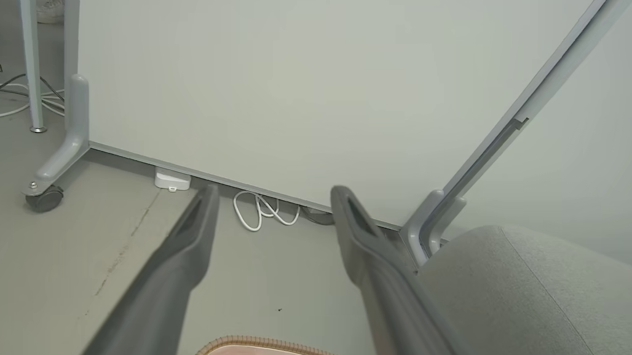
Point (x=158, y=217) appears at a camera distance of 69.9 centimetres.
Comparing the seat at (x=538, y=305) with point (x=66, y=97), the nearer to the camera is the seat at (x=538, y=305).
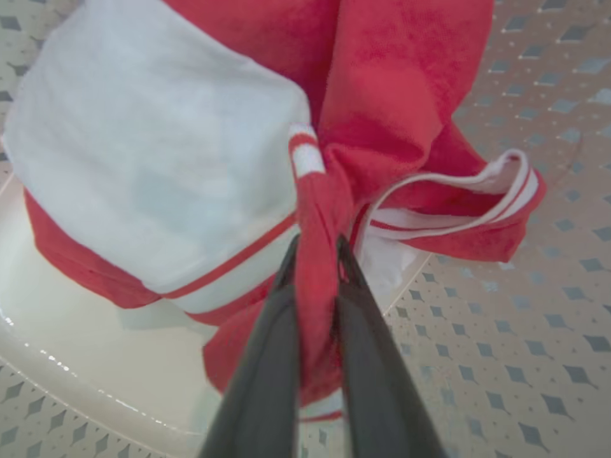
The basket floor at (x=49, y=344) appears at a camera distance of 17.2 centimetres.
Comparing point (x=601, y=84) with point (x=114, y=329), the nearer to the camera is point (x=601, y=84).
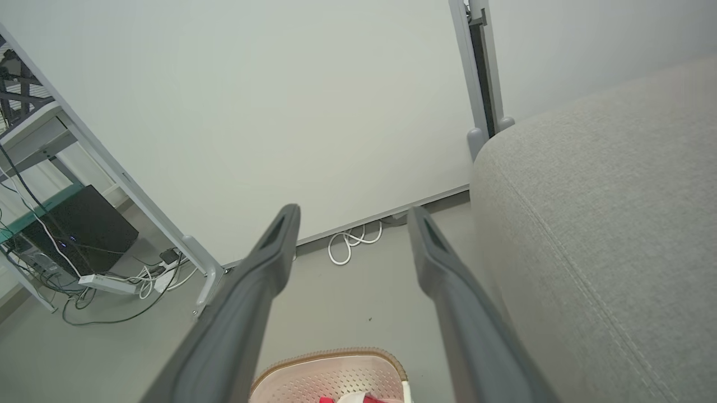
The basket at (x=330, y=361) appears at a camera distance of 46.3 centimetres.
Comparing point (x=78, y=137) with point (x=304, y=249), the nearer to the camera is point (x=78, y=137).
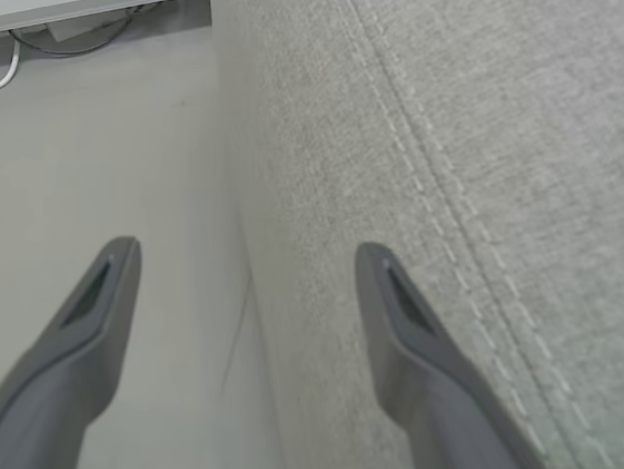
The seat at (x=601, y=166) appears at a camera distance of 11.6 centimetres.
Comparing point (x=37, y=212) with point (x=313, y=187), the nearer to the camera is point (x=313, y=187).
